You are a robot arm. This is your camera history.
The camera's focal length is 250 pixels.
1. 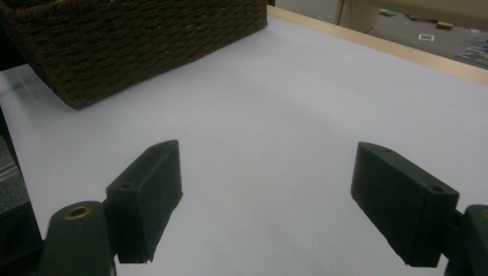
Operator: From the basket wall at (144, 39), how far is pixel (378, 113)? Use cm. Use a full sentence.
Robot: The distance from the basket wall at (144, 39) to pixel (378, 113) is 32.1 centimeters.
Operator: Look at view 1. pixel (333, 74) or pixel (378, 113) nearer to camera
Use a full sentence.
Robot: For pixel (333, 74) versus pixel (378, 113), closer to the camera is pixel (378, 113).
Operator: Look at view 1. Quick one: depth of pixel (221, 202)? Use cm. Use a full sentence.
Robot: Measured from the camera, pixel (221, 202) is 22.6 centimeters away.
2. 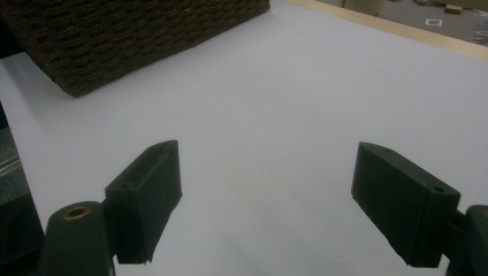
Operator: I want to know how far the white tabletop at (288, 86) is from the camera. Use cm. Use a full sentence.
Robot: The image puts the white tabletop at (288, 86) at a depth of 31.4 centimeters.
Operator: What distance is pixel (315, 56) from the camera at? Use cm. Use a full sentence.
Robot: In camera coordinates, pixel (315, 56) has a depth of 36.1 centimeters.
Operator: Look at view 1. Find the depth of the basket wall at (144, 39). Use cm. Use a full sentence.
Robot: The z-distance from the camera to the basket wall at (144, 39) is 34.2 centimeters.
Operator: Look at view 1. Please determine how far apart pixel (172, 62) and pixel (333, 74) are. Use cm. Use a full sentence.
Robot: The vector from pixel (172, 62) to pixel (333, 74) has a length of 24.5 centimeters.
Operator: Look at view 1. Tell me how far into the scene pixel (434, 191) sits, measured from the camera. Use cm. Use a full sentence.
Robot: Along the camera's viewing axis, pixel (434, 191) is 6.6 centimeters out.
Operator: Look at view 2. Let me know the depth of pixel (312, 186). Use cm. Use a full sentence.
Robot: The distance between the lens and pixel (312, 186) is 21.6 centimeters.
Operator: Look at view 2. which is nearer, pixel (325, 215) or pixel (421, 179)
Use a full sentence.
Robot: Between pixel (421, 179) and pixel (325, 215), the nearer to the camera turns out to be pixel (421, 179).
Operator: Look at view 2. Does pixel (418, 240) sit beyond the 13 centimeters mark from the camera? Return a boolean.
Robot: False
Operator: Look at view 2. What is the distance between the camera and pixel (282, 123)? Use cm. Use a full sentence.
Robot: Relative to the camera, pixel (282, 123) sits at a depth of 27.0 centimeters.
